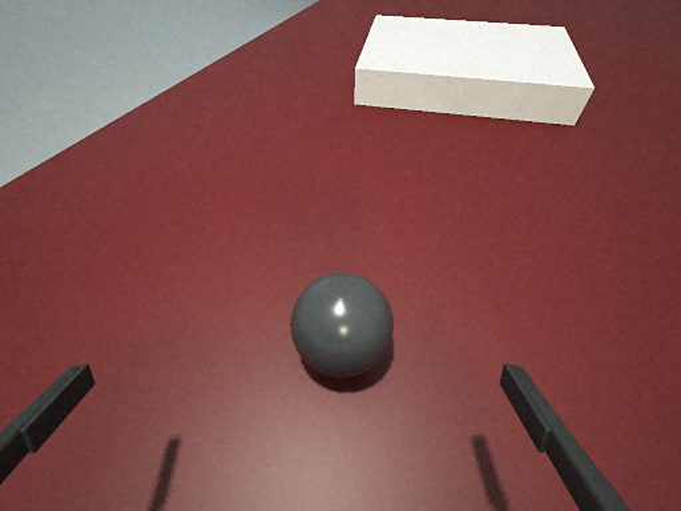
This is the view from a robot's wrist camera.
the depth at the surface at (x=198, y=362)?
roughly 15 cm
distance from camera to the ball located at (x=342, y=325)?
roughly 12 cm
What is the true 3D distance from the surface at (x=149, y=135) to the ball located at (x=342, y=325)?
roughly 22 cm
